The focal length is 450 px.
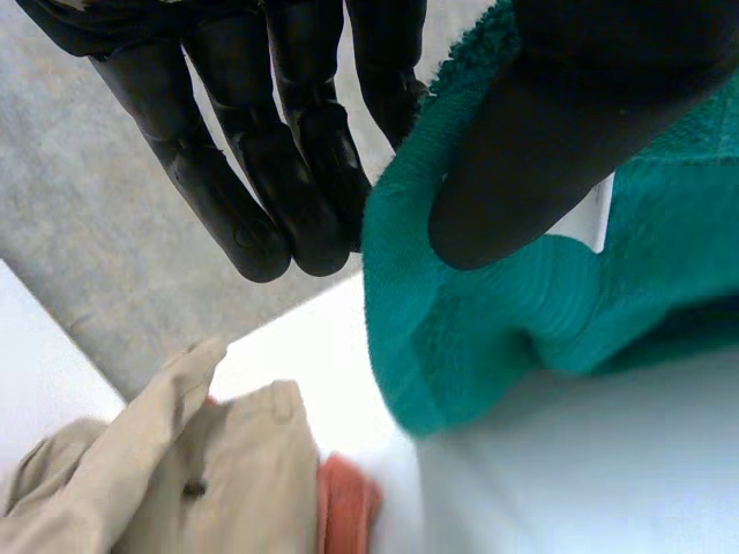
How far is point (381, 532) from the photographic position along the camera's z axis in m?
0.285

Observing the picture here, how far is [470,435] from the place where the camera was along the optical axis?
0.321m

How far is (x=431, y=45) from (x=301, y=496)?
0.595 m

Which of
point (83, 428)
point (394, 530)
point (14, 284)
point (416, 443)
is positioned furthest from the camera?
point (14, 284)

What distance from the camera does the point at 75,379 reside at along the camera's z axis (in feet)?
1.878

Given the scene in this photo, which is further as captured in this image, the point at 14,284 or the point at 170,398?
the point at 14,284

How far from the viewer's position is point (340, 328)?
56.6 centimetres

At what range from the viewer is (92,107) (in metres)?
0.542

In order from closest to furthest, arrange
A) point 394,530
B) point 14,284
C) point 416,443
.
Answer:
1. point 394,530
2. point 416,443
3. point 14,284

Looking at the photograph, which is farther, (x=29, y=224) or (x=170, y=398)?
(x=29, y=224)

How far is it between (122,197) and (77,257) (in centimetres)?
10.0

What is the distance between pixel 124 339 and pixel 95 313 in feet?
0.173

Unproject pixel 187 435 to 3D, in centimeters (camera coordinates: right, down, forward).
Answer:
(-14.9, 12.6, 36.6)

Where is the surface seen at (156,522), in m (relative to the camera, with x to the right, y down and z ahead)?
(-0.127, 0.143, 0.265)

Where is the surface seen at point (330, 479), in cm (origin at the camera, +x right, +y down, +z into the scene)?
(-2.8, 14.0, 31.9)

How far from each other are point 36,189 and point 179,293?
211 millimetres

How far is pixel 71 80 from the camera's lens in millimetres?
528

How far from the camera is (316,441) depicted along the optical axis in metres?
0.390

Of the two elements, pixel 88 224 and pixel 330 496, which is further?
pixel 88 224

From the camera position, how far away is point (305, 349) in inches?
21.86

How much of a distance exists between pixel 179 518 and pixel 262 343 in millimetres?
352

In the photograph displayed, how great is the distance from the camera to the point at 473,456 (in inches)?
12.00

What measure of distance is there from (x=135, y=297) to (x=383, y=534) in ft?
1.629
